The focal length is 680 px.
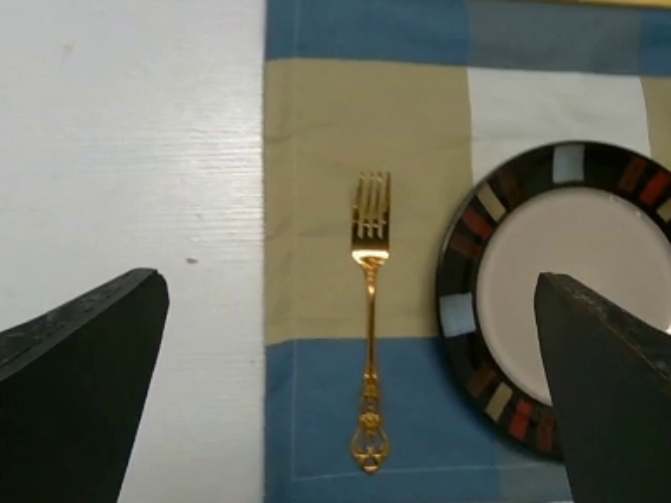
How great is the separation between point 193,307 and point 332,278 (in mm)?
95

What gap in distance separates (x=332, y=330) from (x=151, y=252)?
133mm

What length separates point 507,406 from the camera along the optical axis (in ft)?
1.514

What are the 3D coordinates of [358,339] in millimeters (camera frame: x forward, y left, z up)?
(473, -16, -60)

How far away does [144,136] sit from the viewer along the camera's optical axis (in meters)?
0.471

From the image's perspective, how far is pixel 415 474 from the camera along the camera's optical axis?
1.543 feet

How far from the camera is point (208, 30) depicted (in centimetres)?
48.1

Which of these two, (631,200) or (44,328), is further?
(631,200)

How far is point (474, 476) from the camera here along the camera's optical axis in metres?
0.474

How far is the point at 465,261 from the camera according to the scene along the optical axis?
1.535 feet

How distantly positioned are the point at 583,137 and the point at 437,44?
0.427ft

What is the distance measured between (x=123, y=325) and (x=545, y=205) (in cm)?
40.4

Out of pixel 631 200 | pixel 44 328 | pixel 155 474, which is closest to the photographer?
pixel 44 328

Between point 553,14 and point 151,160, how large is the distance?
31.7 centimetres

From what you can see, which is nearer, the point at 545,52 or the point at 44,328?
the point at 44,328

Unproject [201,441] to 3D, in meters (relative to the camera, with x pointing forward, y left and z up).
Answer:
(0.460, 0.087, -0.124)

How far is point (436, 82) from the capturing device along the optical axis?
1.608 feet

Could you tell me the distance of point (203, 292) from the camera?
1.532 feet

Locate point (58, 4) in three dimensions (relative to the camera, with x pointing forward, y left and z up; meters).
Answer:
(0.473, 0.193, 0.172)

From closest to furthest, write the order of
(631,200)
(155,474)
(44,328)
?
(44,328) → (155,474) → (631,200)

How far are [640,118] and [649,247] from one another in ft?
0.326

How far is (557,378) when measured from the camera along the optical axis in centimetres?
13.6
